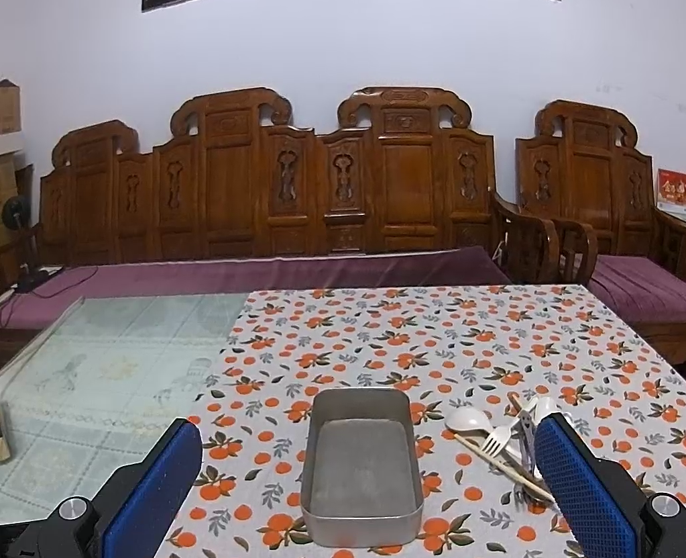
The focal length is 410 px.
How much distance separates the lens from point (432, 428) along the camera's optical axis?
517 mm

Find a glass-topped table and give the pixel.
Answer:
[115,358]

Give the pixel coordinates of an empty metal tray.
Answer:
(361, 467)

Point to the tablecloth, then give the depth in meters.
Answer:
(436, 344), 0.719 meters

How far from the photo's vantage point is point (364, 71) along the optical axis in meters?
1.485

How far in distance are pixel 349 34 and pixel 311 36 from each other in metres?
0.151

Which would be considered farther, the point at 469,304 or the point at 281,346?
the point at 469,304

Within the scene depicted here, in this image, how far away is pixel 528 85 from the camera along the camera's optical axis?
4.760 ft

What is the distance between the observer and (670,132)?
1396 millimetres

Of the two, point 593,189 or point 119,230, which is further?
point 119,230

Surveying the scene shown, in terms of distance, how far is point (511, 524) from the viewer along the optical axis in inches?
14.02

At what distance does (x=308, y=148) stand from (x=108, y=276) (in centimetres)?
95.0

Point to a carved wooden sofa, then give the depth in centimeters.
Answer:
(269,210), 158.4 centimeters

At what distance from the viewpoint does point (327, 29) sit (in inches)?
56.36

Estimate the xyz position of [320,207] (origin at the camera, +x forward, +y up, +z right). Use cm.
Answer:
(157.4, 27.4, -8.6)

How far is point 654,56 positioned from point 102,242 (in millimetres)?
2705

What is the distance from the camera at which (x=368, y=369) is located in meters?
0.658

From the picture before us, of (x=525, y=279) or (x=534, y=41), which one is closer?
(x=525, y=279)

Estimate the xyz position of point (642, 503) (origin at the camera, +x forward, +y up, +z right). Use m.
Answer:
(0.061, -0.047, 0.064)

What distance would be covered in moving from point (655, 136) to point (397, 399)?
182.8 centimetres

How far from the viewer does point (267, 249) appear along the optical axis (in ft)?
5.243
